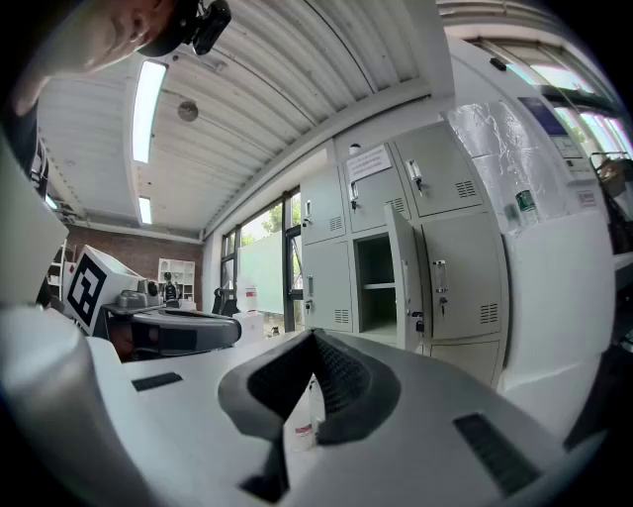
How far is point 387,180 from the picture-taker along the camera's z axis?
59.5 cm

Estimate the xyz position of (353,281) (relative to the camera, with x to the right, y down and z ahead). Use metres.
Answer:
(0.164, 0.121, 0.645)

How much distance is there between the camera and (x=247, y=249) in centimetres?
274.9

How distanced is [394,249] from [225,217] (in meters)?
3.460

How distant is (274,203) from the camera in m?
2.374

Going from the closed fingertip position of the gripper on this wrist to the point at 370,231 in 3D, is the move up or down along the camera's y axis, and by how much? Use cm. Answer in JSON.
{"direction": "up", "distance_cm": 15.3}

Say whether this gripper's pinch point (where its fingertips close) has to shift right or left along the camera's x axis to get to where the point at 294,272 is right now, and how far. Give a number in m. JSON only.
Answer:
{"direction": "left", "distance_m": 0.300}

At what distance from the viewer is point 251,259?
261.6cm

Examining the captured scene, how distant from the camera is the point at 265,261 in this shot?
2342mm

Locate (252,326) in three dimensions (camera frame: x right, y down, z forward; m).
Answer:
(-0.727, 0.822, 1.541)

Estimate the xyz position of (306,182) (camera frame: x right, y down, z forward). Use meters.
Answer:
(-0.067, -0.465, 0.915)

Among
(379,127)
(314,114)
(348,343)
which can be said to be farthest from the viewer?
(314,114)

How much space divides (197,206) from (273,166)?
2130 millimetres

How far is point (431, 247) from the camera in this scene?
0.464 metres

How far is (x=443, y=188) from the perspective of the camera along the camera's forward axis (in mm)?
447

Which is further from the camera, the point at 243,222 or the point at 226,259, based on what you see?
the point at 226,259

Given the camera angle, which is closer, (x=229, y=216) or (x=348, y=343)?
(x=348, y=343)

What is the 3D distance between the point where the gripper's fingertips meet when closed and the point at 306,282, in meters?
0.705

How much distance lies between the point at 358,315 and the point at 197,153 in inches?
100.22

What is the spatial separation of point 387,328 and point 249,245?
2.698 meters

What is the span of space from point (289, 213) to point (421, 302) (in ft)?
6.570

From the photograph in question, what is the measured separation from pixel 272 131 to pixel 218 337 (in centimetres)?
205.1

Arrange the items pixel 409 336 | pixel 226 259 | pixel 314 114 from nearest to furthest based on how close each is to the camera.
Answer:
pixel 409 336 < pixel 314 114 < pixel 226 259

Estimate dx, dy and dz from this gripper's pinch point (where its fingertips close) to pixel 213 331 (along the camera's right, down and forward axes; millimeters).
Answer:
(-89, 18, 7)

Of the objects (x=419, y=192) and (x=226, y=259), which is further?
(x=226, y=259)

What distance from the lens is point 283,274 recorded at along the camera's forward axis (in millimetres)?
1980

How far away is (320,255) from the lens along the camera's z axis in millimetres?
768
